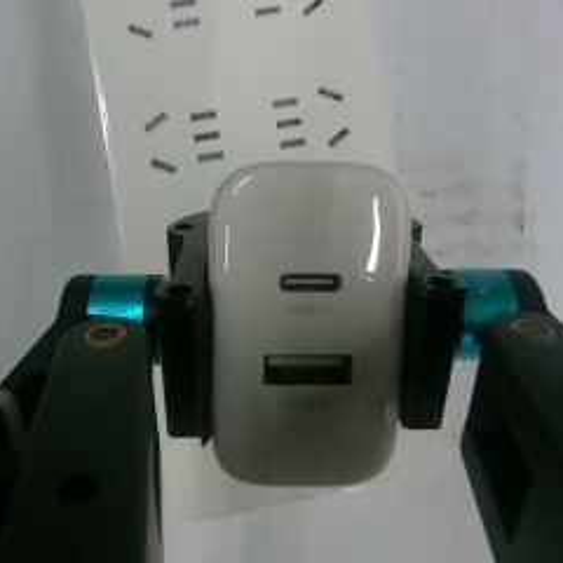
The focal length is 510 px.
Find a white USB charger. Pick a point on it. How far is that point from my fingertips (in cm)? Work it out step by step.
Where the fingertips would meet: at (288, 310), depth ≈ 11.2 cm
White USB charger: at (306, 317), depth ≈ 8.6 cm
Forward = object depth − fingertip depth = 8.6 − 11.2 = -2.6 cm
Right of the fingertips ≈ 0.1 cm
Down from the fingertips ≈ 0.0 cm
Total distance = √(forward² + right² + down²) = √((-2.6)² + 0.1² + 0.0²) = 2.6 cm
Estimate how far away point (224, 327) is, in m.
0.09
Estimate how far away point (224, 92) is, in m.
0.15
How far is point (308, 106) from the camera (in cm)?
15.6
